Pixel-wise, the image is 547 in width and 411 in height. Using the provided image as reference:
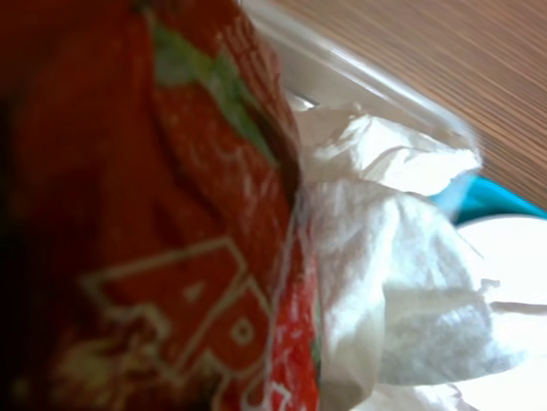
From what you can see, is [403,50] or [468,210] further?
[468,210]

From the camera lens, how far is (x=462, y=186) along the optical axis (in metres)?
0.26

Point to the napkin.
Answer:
(406, 298)

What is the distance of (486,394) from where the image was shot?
29.2 centimetres

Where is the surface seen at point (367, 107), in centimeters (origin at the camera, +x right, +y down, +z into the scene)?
(6.2, -6.4, 24.8)

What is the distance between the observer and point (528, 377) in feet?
0.96

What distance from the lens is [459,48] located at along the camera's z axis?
24.7cm

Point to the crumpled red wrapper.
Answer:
(144, 228)

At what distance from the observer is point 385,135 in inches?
8.78

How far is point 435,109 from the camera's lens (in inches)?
10.00

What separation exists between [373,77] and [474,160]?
0.09 meters

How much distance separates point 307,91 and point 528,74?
15.4 centimetres

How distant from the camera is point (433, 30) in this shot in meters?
0.24

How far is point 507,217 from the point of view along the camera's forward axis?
263 mm

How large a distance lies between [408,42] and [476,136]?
0.268 feet

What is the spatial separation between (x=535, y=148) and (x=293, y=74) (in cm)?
18.3

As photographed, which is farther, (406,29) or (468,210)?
(468,210)

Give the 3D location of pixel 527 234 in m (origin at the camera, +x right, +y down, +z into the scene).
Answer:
(0.177, 0.020, 0.265)
